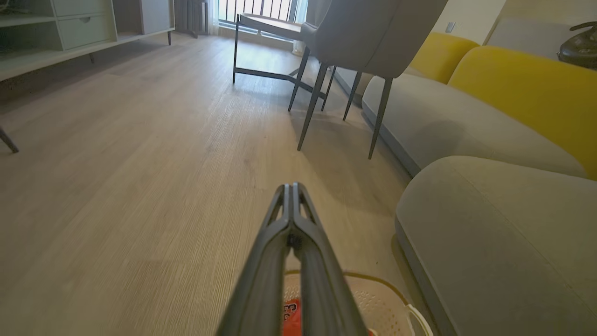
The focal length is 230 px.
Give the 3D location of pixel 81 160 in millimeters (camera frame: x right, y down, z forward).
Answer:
(-757, 1, 776)

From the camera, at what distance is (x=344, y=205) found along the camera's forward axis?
85.6cm

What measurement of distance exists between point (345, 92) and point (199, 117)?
1.40 m

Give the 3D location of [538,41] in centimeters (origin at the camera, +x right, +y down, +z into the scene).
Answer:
(165.3, -80.8, 145.8)

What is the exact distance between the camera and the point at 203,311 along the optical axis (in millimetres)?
478

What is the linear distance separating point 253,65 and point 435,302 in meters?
2.29

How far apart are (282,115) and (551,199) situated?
47.35 inches

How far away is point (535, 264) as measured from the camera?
13.93 inches

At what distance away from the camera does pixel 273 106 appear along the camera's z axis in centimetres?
151.6

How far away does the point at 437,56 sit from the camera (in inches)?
73.80

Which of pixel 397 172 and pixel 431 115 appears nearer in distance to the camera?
pixel 431 115

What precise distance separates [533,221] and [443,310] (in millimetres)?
254

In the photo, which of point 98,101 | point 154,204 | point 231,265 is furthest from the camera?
point 98,101

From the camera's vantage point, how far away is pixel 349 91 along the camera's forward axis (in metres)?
2.02

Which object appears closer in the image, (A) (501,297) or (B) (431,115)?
(A) (501,297)

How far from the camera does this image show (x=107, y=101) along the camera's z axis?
3.742 ft

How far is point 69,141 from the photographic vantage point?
84.4 cm

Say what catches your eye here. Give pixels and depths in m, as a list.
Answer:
- basket (373, 299): 0.461 m
- grey chair (373, 28): 0.826 m
